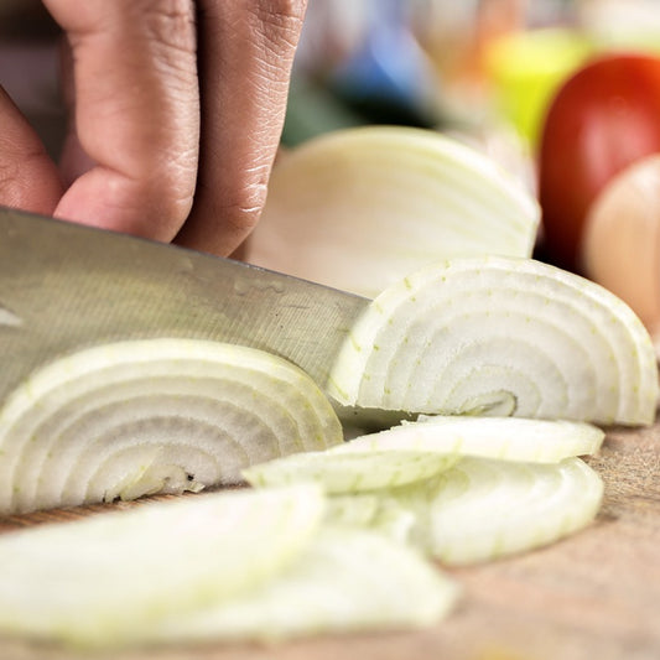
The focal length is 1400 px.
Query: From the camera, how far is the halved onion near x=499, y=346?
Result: Somewhere near 0.320 m.
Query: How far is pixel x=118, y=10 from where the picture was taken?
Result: It's 0.282 m away.
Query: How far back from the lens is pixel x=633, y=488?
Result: Close to 0.299 m.
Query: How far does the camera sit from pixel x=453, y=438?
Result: It's roughly 0.281 m from the lens.
